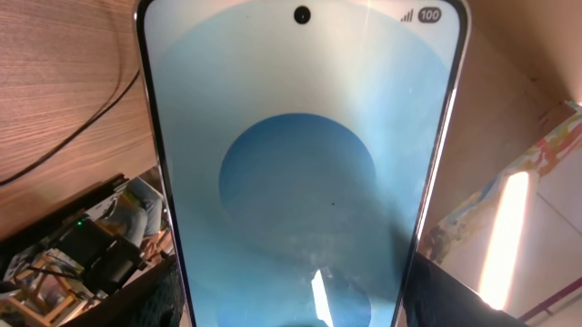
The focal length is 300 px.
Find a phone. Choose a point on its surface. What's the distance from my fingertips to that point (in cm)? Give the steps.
Where the fingertips would meet: pixel (288, 268), depth ≈ 9.5 cm
Phone: pixel (300, 87), depth ≈ 7.1 cm
Forward = object depth - fingertip depth = 7.1 - 9.5 = -2.4 cm
Right of the fingertips ≈ 0.3 cm
Down from the fingertips ≈ -5.2 cm
Total distance = sqrt(forward^2 + right^2 + down^2) = sqrt((-2.4)^2 + 0.3^2 + (-5.2)^2) = 5.7 cm
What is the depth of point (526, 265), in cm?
189.8
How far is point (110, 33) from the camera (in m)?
0.288
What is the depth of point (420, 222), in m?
0.083
